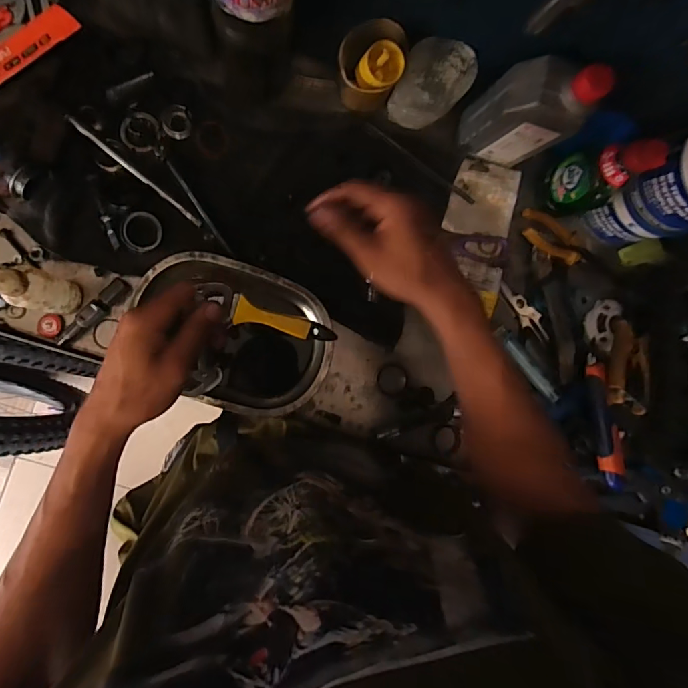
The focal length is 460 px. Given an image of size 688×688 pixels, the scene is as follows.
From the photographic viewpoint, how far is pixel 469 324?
377 millimetres

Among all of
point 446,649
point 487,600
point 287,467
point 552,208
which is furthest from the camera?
point 552,208

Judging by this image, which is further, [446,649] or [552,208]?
[552,208]

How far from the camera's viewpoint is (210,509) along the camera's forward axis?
0.36m

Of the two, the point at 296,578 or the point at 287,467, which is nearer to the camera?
the point at 296,578

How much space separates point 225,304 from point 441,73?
367 millimetres

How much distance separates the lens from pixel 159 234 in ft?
1.61

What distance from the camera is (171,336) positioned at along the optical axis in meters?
0.35

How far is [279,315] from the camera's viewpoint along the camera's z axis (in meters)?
0.50

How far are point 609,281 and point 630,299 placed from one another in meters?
0.03

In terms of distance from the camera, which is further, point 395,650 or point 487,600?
point 487,600

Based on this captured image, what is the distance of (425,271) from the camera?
0.36 meters

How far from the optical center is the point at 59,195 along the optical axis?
0.47 meters

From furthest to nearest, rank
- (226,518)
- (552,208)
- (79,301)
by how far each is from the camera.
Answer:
(552,208), (79,301), (226,518)

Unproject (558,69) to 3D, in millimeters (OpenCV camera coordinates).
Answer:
(198, -256, 417)

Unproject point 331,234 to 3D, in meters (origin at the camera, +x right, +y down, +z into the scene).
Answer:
(-0.011, -0.095, 0.384)

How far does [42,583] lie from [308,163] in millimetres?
461

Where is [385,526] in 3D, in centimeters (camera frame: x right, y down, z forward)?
(2.7, 12.5, 34.1)

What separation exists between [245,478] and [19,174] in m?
0.37

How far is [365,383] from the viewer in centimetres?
55.6

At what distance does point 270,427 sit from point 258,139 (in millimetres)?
327

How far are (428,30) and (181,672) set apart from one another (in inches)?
22.45

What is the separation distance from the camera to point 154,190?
489 millimetres
